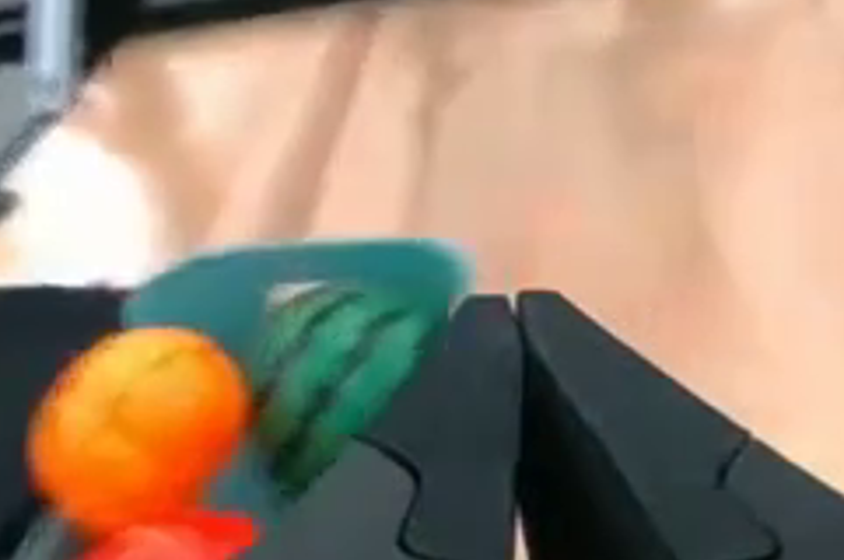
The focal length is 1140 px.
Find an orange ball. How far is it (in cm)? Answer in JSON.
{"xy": [148, 407], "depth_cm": 26.7}
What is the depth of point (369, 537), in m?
0.060
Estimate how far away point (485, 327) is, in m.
0.095
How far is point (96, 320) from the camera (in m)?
0.413
